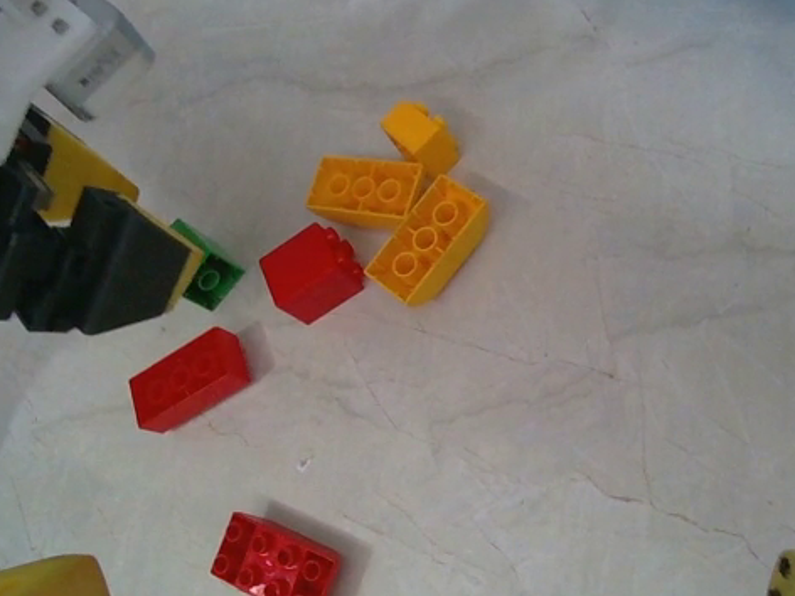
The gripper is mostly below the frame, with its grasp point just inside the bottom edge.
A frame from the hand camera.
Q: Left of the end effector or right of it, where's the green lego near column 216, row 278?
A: left
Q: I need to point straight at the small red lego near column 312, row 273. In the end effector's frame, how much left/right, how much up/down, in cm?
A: left by 6.0; down by 4.6
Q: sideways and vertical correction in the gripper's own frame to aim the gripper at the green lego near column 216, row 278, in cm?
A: left by 12.4; down by 6.4
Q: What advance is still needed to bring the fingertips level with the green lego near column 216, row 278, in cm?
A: 28.8
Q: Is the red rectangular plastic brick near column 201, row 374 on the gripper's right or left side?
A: left
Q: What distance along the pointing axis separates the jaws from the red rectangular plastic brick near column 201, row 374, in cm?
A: 24.2
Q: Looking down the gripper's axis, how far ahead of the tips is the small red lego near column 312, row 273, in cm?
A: 24.7
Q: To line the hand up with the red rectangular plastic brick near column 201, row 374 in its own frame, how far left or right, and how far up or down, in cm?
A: left by 12.4; down by 10.1
